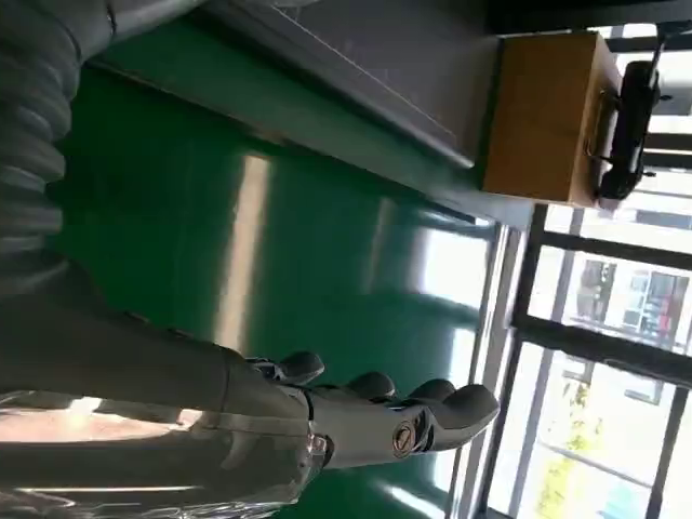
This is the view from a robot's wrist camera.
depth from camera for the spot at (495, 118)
60.6 centimetres or so.
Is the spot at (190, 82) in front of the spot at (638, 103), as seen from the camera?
yes
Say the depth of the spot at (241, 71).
Maybe 29.7 centimetres.
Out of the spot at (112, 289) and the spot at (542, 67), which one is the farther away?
That would be the spot at (542, 67).
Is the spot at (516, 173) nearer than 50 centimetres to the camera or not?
no
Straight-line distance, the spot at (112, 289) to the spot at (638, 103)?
Straight line: 61.1 centimetres.
